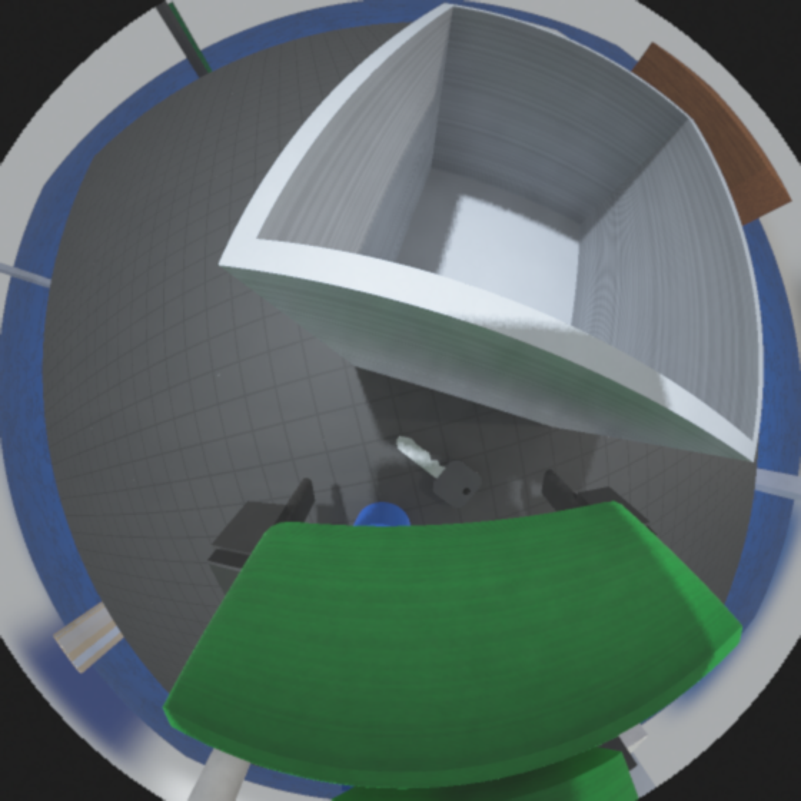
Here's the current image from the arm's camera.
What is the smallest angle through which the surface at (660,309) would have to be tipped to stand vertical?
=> 0 degrees
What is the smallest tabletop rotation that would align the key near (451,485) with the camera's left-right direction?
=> 39 degrees
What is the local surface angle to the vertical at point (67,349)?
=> 90 degrees
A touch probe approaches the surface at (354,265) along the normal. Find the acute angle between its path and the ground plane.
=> 90 degrees
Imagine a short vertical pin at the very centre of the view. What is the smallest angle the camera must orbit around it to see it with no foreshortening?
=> 90 degrees
